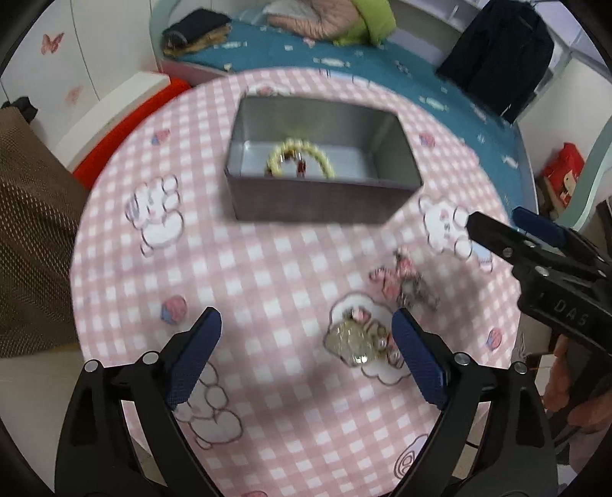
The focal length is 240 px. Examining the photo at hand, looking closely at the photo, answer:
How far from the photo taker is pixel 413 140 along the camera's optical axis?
0.27 metres

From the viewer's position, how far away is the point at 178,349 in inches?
2.96

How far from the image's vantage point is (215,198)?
20.2 centimetres

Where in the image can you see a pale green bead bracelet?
(302,159)

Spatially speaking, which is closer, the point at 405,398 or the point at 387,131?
the point at 405,398

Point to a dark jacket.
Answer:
[497,54]

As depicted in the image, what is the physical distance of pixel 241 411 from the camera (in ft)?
0.47

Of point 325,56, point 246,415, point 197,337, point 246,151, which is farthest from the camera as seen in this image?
point 325,56

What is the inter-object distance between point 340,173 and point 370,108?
74 mm

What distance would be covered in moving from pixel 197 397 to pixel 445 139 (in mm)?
441

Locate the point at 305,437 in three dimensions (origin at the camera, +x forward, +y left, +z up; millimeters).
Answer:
(143, 1, -155)

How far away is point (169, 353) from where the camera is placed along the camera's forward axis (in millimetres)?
73

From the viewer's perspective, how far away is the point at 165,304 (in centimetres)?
16.4

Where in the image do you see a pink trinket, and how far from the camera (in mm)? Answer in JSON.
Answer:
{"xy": [406, 283], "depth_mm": 202}

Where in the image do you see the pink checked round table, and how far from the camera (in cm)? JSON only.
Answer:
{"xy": [268, 268], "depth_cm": 18.9}

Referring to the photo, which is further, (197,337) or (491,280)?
(491,280)

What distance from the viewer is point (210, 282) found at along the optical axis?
0.18 m

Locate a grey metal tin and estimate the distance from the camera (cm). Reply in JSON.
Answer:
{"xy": [314, 203], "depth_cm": 17.3}

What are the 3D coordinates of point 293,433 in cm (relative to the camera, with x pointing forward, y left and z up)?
(14.3, 1.1, -15.0)

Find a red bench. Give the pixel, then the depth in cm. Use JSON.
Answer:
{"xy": [126, 126], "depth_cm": 65.6}

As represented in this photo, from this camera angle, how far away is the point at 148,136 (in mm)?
217

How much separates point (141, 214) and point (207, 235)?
7.8 cm

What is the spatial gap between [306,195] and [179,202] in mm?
123
